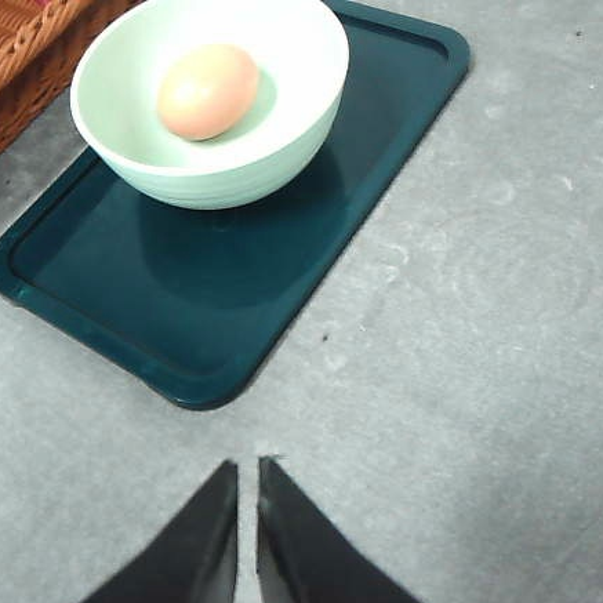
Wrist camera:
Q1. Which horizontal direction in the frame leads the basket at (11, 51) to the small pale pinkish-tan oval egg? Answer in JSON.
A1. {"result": "right"}

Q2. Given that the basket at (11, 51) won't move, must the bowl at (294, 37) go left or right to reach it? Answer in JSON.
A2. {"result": "left"}

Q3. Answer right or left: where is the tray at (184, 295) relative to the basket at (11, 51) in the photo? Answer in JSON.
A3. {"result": "right"}

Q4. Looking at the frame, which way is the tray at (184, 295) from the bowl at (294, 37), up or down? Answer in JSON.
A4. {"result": "down"}

